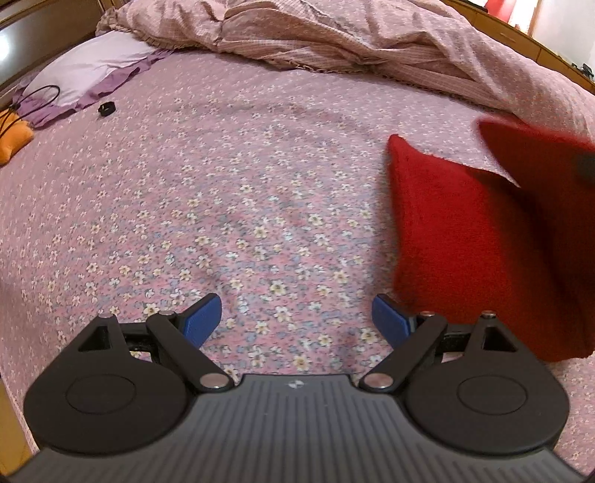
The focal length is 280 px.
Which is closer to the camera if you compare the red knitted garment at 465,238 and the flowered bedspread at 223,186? the red knitted garment
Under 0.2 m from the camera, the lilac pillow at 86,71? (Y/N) N
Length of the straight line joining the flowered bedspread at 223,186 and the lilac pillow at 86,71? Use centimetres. 52.7 cm
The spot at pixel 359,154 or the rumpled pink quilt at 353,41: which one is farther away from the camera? the rumpled pink quilt at 353,41
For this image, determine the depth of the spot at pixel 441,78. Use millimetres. 431 mm
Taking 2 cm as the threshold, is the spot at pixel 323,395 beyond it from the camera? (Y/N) Y
